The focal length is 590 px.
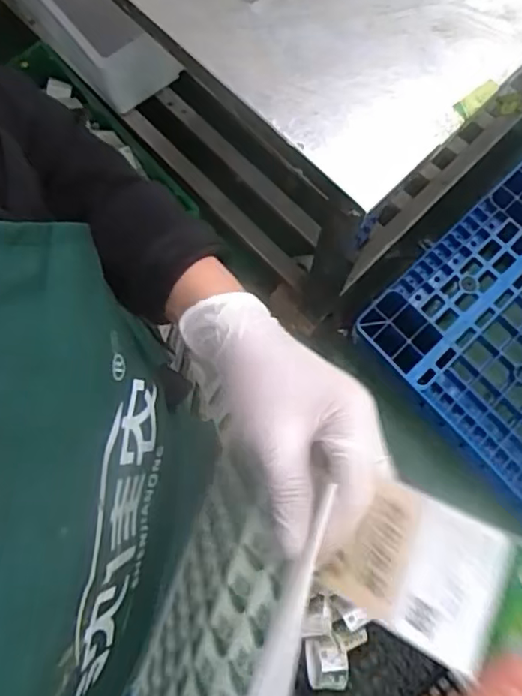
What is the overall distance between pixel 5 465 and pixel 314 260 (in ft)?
3.667

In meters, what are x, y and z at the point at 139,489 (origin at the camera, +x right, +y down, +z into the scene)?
(-0.066, 0.071, 0.350)

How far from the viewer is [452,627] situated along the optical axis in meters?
0.288

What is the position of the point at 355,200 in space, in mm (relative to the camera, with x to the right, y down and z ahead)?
(97, -155, 589)

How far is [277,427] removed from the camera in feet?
1.013

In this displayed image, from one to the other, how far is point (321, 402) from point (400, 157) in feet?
1.258

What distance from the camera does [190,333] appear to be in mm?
345

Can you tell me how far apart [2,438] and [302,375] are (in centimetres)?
14.0

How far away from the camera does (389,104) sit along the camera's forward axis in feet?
1.974

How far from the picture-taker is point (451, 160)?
4.034 feet

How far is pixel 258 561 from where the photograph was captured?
338 millimetres

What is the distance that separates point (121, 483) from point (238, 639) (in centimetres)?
9.3

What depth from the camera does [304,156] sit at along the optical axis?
23.76 inches

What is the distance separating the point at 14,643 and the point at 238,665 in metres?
0.115

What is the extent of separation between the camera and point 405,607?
0.975 feet

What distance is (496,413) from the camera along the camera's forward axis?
1.258 metres

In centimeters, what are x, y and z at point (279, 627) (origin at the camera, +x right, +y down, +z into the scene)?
(0.8, 11.9, 30.6)
